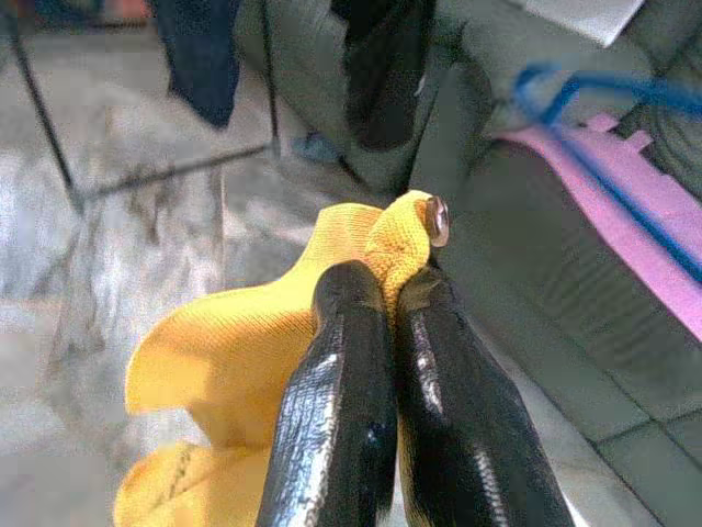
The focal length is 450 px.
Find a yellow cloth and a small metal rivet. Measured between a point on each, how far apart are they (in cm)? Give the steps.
Yellow cloth: at (221, 359), depth ≈ 11.5 cm
Small metal rivet: at (437, 224), depth ≈ 9.5 cm
Difference across the image ≈ 6.2 cm
Depth difference = 11.5 - 9.5 = 2.0 cm
Distance = √(difference across the image² + depth difference²) = √(6.2² + 2.0²) = 6.5 cm
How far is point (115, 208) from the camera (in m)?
1.04
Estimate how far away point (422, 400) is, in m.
0.06
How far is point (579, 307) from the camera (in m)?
0.79
